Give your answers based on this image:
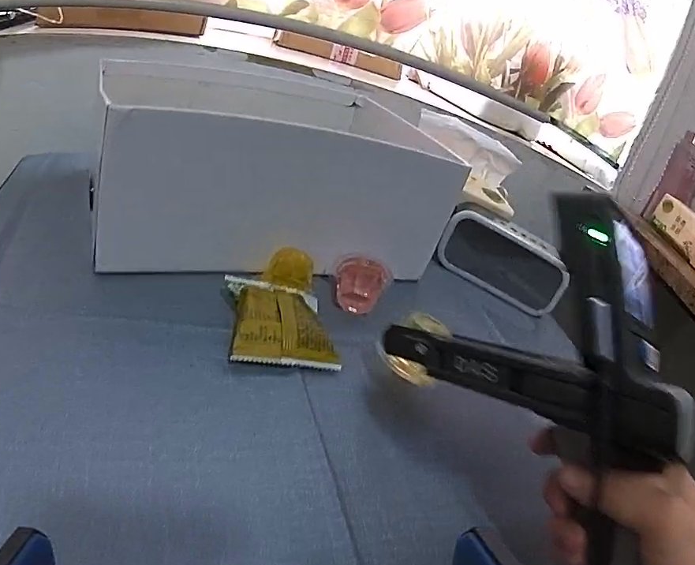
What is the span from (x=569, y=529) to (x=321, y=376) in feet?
0.57

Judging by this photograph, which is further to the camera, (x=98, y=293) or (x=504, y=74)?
(x=504, y=74)

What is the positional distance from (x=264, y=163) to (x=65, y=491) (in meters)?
0.23

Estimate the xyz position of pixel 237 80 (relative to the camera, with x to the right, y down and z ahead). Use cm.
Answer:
(-10.3, -21.2, 46.4)

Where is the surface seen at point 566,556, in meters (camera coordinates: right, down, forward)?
(0.113, 0.123, 0.192)

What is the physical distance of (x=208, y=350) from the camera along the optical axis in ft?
0.92

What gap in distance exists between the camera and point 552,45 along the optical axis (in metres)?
0.67

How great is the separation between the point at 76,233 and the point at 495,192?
1.433 feet

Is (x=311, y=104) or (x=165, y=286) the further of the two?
(x=311, y=104)

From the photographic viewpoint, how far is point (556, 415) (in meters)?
0.19

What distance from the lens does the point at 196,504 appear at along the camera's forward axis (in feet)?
0.63

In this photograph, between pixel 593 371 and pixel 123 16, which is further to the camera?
pixel 123 16

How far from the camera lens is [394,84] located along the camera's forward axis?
0.73 metres

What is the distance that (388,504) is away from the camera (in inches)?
9.17

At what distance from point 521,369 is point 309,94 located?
1.344 feet

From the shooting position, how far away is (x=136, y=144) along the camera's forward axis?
266 mm

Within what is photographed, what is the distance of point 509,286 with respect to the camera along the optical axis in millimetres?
492

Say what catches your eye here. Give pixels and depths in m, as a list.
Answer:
- olive snack packet [280, 327]: 0.293 m
- grey-framed speaker [503, 267]: 0.487 m
- white open box [267, 192]: 0.329 m
- pink jelly cup [359, 287]: 0.364 m
- orange-yellow jelly cup [288, 267]: 0.349 m
